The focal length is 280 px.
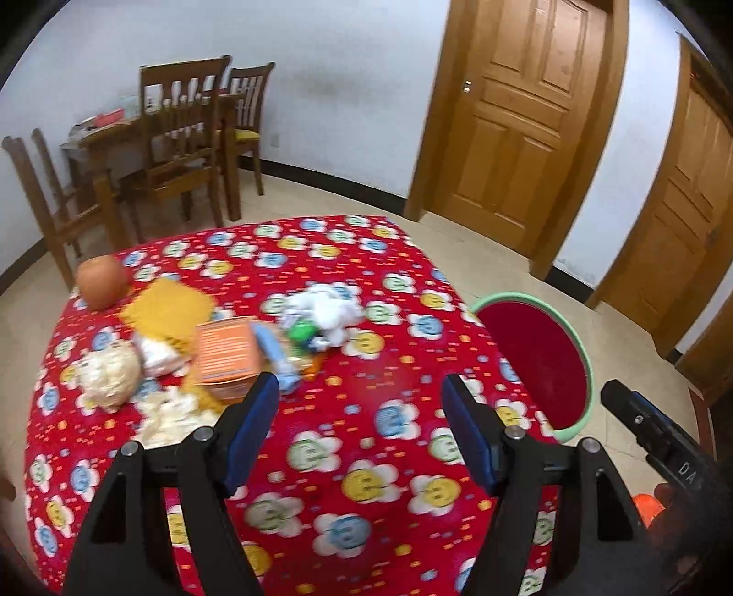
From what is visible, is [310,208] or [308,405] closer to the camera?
[308,405]

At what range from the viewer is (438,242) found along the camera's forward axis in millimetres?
1592

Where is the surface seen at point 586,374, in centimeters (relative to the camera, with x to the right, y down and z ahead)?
(34.4, 11.0, 32.3)

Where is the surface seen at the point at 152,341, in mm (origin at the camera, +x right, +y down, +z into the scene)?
(-191, 35, 202)

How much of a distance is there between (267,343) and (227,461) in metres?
0.156

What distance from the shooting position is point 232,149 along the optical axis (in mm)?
1193

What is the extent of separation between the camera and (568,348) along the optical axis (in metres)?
0.373

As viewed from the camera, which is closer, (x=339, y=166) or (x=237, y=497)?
(x=237, y=497)

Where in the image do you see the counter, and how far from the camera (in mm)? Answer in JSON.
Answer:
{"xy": [348, 463], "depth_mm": 184}

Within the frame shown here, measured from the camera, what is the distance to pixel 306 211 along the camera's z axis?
65.34 inches

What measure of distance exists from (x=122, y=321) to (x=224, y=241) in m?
0.187

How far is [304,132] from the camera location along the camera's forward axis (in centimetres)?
170.5

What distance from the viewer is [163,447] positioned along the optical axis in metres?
0.062

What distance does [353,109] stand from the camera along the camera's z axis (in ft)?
4.793

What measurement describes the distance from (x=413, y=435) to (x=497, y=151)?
5.771 feet

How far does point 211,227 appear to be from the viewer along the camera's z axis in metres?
1.416

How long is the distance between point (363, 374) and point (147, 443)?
0.620 feet

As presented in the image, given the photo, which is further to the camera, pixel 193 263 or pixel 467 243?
pixel 467 243
